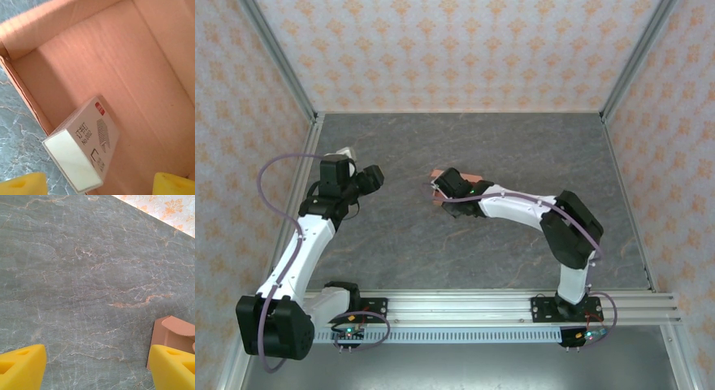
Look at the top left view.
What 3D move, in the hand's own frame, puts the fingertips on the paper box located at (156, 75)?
Looks like 43 millimeters right, 11 millimeters up and 96 millimeters forward.
